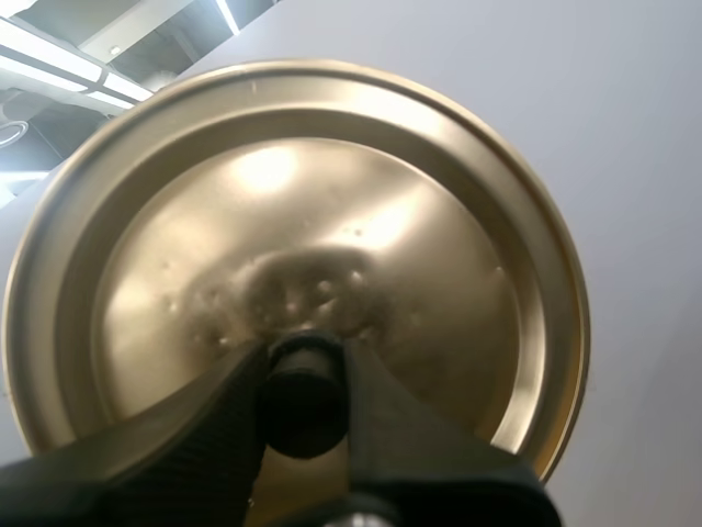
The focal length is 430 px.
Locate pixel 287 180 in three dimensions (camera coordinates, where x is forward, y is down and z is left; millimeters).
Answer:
(146, -28, 24)

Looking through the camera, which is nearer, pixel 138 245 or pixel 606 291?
pixel 138 245

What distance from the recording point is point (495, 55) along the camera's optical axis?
14.64 inches

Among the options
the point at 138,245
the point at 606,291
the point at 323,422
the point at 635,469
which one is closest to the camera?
the point at 323,422

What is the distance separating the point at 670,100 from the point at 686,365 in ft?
0.943

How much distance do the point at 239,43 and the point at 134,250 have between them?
27.0 centimetres

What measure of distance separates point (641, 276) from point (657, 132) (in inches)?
5.64

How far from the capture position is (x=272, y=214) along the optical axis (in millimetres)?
145

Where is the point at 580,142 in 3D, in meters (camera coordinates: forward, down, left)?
(0.398, -0.113, -0.209)

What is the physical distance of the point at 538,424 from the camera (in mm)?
151

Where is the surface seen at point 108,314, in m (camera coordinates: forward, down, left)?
(0.146, 0.018, 0.086)

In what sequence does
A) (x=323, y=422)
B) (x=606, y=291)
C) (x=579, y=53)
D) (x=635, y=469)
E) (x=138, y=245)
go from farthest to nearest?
(x=635, y=469), (x=606, y=291), (x=579, y=53), (x=138, y=245), (x=323, y=422)

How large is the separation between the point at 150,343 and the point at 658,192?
0.469 metres

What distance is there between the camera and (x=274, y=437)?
110 millimetres

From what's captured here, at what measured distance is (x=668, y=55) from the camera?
38.9cm

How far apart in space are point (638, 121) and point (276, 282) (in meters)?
0.414

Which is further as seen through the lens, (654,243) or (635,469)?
(635,469)

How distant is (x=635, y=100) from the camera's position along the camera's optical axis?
395mm

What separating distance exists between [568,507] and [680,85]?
47.3 cm

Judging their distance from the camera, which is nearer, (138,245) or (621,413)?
(138,245)

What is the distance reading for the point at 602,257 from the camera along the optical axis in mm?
428

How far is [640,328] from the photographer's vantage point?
45.4 centimetres

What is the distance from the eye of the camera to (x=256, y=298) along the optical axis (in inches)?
5.65
